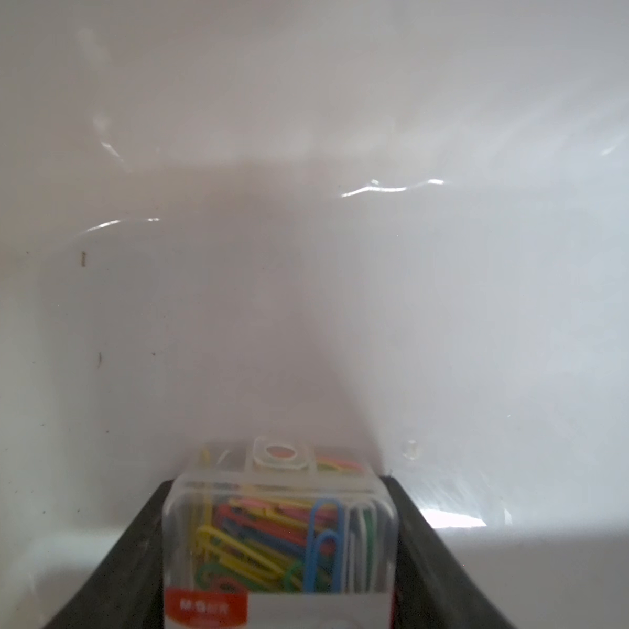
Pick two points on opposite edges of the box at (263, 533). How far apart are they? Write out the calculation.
Physical size ≈ 4.7 cm
Edges: (163, 533), (397, 533)
Size in the image = 397 - 163 = 234 px
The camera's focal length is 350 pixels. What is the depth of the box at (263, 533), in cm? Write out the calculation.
Distance from the camera = focal length * physical size / size in the image = 350 * 4.7 / 234 = 7.0 cm
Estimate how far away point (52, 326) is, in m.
0.091
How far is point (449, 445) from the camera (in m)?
0.094
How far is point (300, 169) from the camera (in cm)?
8.3
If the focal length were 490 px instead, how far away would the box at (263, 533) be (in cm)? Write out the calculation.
Distance from the camera = focal length * physical size / size in the image = 490 * 4.7 / 234 = 9.8 cm
